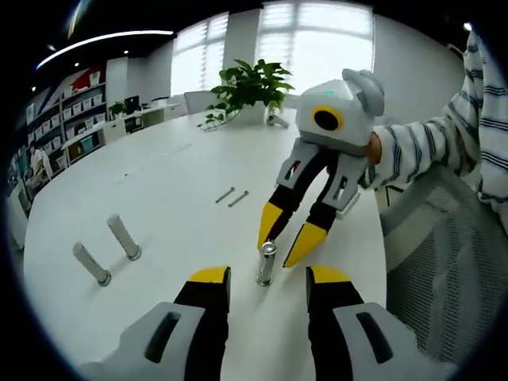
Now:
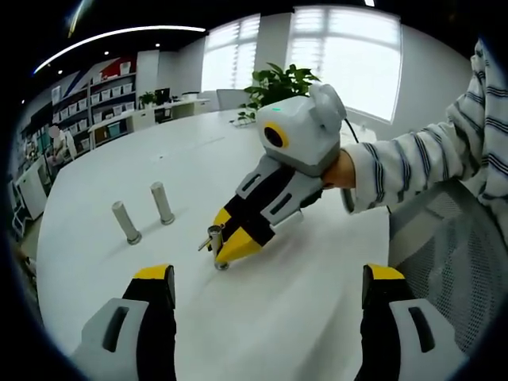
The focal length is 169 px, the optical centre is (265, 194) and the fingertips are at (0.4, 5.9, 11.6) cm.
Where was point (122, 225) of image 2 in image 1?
[87, 268]
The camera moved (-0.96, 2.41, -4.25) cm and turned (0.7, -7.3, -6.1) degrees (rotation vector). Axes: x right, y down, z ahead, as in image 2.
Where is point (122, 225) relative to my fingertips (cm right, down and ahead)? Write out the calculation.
In image 1: (87, 268)
Lens distortion: too large to triangulate
Depth ~ 16.4 cm
Right of the camera ~ -19.4 cm
Down from the camera ~ 4.2 cm
From the fingertips = (right, down, depth) - fingertips = (-19.4, 4.2, 16.4) - (0.4, 5.9, 11.6) = (-19.8, -1.7, 4.8) cm
If I closed now, would that point be between the fingertips? no
